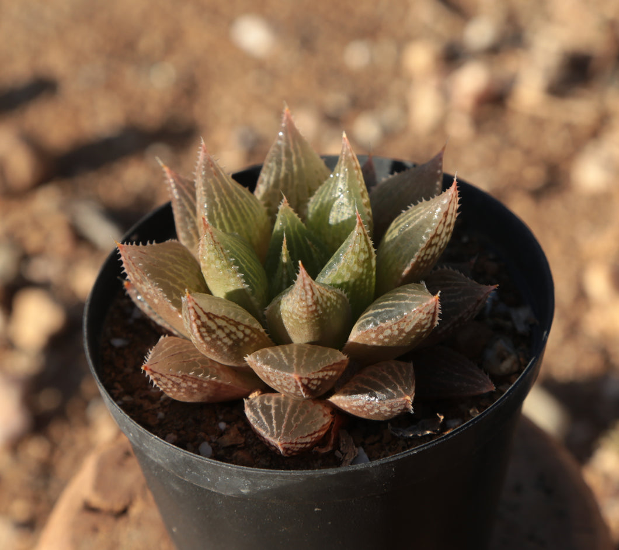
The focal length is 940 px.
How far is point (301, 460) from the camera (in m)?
0.150
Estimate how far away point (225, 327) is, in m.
0.142
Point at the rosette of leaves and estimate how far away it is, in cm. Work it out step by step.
Position in the image: (303, 290)
Edges: (130, 293), (492, 287)
Size in the image = √((492 − 130)² + (293 − 287)²) = 362 px
Real size ≈ 5.8 cm
Distance = focal length × real size ÷ size in the image = 940 × 5.8 ÷ 362 = 15.1 cm
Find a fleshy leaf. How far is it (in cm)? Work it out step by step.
Position in the image: (195, 373)
Edges: (146, 359), (261, 388)
Size in the image = √((261 − 146)² + (388 − 359)²) = 119 px
Real size ≈ 1.9 cm
Distance = focal length × real size ÷ size in the image = 940 × 1.9 ÷ 119 = 15.0 cm
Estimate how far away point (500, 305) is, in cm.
17.5
